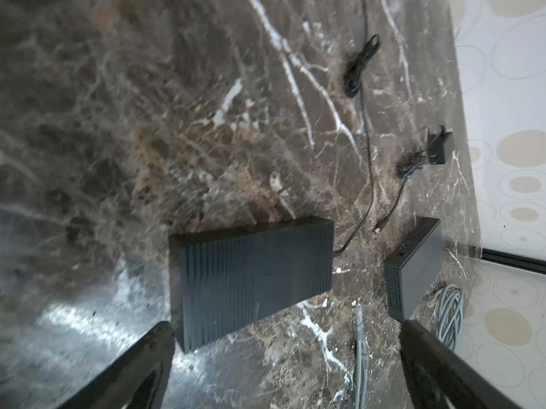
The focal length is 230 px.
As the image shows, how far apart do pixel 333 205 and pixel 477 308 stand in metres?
0.841

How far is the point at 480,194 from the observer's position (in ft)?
2.155

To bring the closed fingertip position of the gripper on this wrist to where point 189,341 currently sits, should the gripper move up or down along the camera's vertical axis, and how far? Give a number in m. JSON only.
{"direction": "down", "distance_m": 0.030}

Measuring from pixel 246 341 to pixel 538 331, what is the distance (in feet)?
3.019

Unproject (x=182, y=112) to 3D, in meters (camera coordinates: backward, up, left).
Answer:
(-0.155, 0.057, 0.059)

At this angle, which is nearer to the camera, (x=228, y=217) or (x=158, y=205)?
(x=158, y=205)

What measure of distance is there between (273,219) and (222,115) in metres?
0.091

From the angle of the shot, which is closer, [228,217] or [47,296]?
[47,296]

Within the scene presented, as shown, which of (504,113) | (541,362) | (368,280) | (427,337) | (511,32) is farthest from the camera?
(541,362)

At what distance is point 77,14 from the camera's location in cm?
12.2

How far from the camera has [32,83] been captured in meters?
0.116

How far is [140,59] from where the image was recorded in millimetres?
139

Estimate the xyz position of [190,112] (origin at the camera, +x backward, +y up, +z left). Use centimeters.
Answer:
(-15.8, 5.7, 5.4)

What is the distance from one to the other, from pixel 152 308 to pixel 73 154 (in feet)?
0.319

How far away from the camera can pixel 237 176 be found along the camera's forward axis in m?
0.183

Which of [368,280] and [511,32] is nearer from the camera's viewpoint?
[368,280]

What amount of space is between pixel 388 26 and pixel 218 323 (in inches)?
14.21

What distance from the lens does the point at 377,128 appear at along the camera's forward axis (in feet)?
0.955

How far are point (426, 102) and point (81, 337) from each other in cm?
49.1

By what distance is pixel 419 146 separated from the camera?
0.371m

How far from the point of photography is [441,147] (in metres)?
0.373

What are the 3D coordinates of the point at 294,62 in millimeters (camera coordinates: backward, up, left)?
(-203, 118, -20)

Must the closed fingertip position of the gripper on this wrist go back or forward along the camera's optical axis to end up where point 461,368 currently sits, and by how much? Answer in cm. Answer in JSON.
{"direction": "back", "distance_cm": 3.0}

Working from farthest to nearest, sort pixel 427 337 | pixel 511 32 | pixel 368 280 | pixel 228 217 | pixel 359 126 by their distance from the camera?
1. pixel 511 32
2. pixel 368 280
3. pixel 359 126
4. pixel 228 217
5. pixel 427 337

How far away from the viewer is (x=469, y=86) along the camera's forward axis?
1.602 feet

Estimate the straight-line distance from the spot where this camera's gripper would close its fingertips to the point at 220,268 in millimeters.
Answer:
72

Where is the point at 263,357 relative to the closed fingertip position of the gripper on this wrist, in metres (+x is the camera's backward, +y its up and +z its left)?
(-0.125, -0.085, 0.013)
